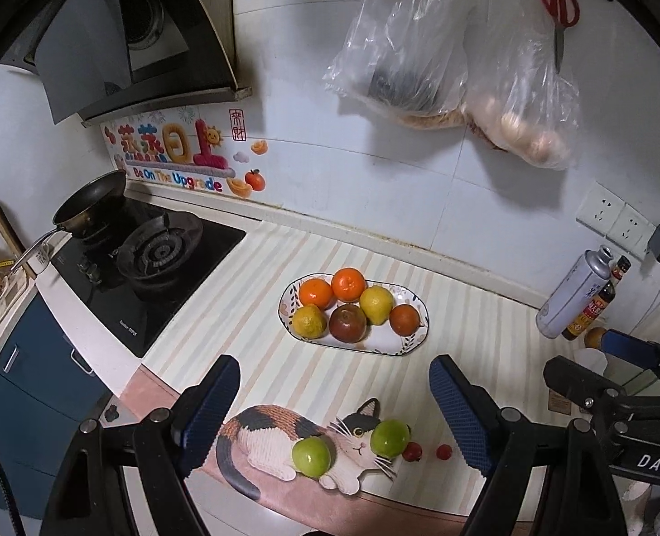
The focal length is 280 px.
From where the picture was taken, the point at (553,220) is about 40 centimetres away.
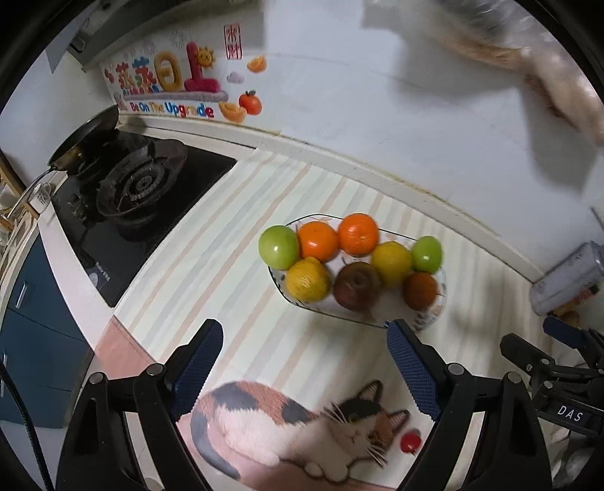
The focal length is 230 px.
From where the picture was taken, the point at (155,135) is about 56 centimetres away.
